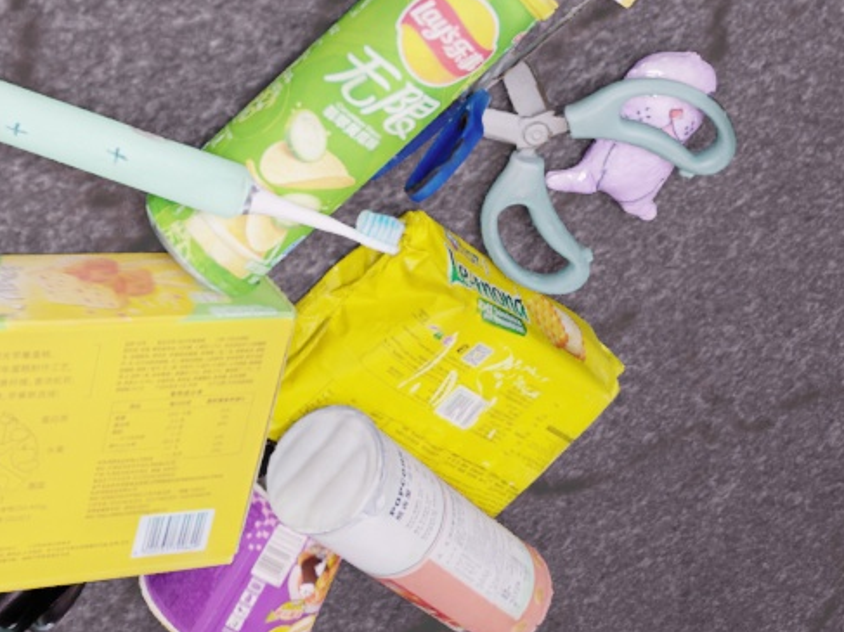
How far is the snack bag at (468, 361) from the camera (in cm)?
94.7
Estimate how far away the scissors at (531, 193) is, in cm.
88.5
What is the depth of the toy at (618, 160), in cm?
91.3
